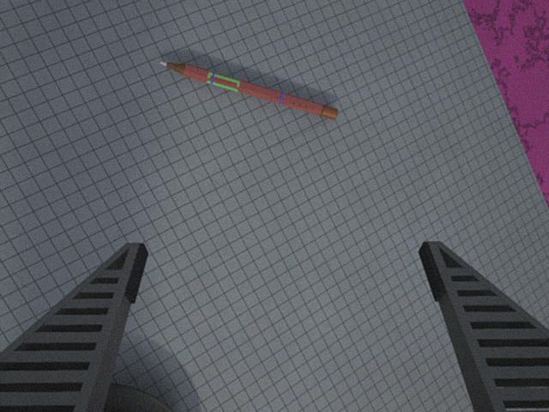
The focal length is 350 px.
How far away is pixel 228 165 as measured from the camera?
276 mm

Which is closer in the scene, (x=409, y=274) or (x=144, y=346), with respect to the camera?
(x=144, y=346)

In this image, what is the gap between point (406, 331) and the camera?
0.315 m

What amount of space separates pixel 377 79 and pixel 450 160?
0.345 ft

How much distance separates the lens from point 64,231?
24.5cm

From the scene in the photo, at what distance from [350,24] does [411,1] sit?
0.069 m

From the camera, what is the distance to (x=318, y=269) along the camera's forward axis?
29.4cm

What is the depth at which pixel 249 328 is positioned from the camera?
278mm

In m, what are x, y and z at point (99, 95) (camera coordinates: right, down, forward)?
(-0.127, -0.080, 0.252)

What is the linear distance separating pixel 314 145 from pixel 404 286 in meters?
0.151

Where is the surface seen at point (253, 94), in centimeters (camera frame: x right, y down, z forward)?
(-1.7, -8.8, 27.5)

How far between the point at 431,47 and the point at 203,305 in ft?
1.013

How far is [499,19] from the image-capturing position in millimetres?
1245

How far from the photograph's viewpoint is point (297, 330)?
0.946 feet

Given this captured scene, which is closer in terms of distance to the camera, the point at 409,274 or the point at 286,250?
the point at 286,250

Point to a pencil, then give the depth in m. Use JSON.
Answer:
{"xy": [253, 89], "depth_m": 0.272}

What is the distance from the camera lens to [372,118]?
309 mm

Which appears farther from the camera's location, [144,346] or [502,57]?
[502,57]
